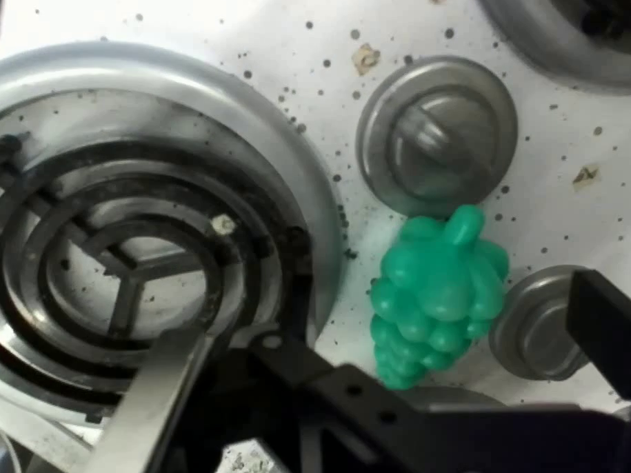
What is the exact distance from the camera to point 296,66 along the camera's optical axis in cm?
16.4

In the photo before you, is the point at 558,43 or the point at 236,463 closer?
the point at 558,43

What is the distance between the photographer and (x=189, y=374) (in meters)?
0.103

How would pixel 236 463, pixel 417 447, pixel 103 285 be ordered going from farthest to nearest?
pixel 236 463 → pixel 103 285 → pixel 417 447

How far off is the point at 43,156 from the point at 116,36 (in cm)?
4.4

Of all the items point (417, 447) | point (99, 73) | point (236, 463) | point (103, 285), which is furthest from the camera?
point (236, 463)

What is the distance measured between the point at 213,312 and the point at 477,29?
0.132 meters

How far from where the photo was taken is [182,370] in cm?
10.3

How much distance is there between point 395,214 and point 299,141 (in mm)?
47

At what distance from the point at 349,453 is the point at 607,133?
159mm

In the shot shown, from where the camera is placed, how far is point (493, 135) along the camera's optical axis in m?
0.172

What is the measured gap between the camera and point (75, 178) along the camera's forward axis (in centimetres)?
16.7

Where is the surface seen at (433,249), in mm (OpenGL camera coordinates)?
(40, -5, -169)

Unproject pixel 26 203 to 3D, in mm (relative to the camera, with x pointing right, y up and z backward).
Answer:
(-89, 10, -165)

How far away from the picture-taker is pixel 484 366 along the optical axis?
0.211 m

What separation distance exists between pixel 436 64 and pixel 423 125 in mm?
20

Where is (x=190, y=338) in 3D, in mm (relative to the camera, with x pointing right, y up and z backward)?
(-27, -23, -115)

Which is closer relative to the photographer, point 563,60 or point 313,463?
point 313,463

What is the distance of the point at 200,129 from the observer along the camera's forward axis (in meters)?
0.164

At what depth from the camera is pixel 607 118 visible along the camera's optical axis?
17.8 centimetres

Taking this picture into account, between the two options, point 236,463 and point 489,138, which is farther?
point 236,463

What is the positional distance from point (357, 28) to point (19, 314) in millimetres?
147

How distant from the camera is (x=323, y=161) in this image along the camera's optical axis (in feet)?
0.581
